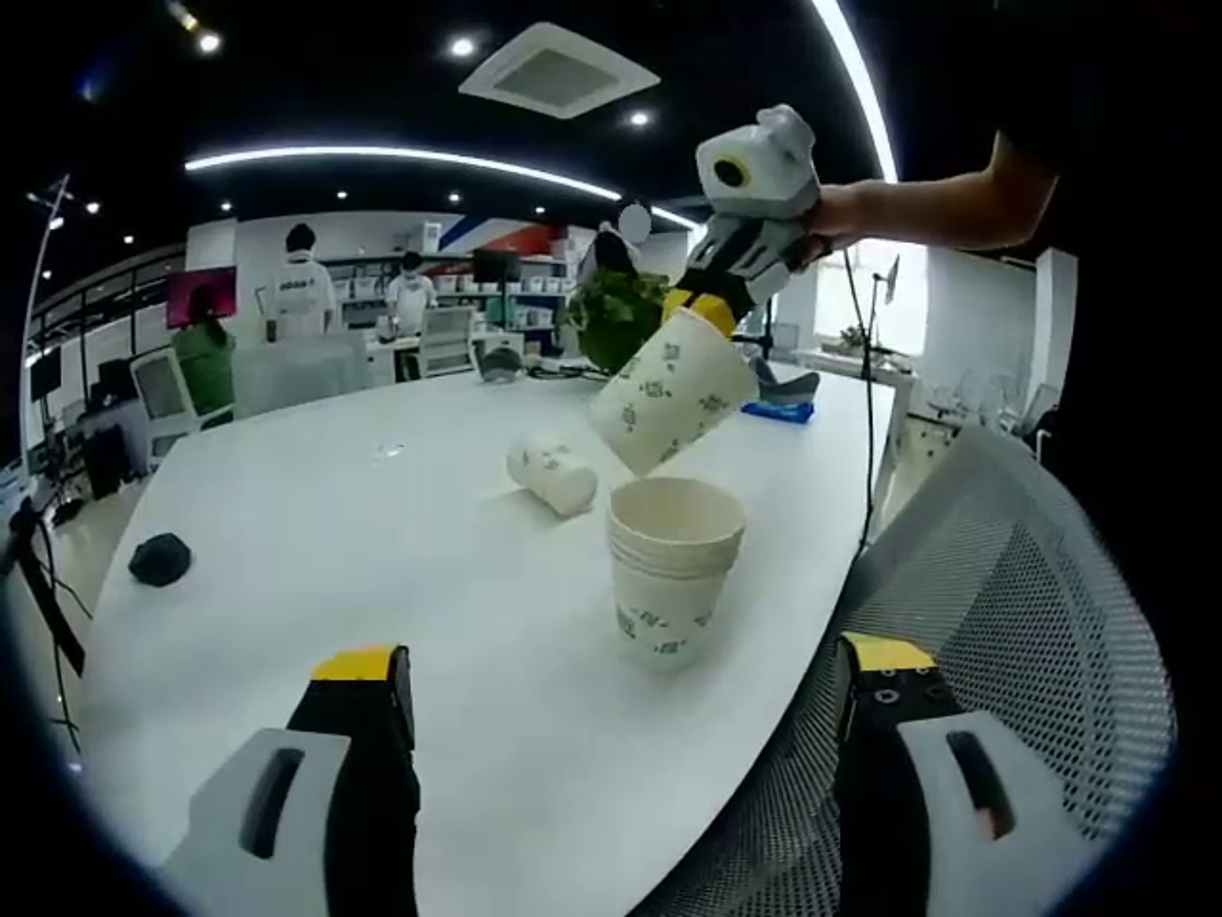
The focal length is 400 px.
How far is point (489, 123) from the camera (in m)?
2.71
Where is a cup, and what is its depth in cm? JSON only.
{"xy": [684, 381], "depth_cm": 21.7}
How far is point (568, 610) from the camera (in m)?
0.27
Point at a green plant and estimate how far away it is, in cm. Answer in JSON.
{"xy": [613, 314], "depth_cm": 82.2}
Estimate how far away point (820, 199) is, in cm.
23.5
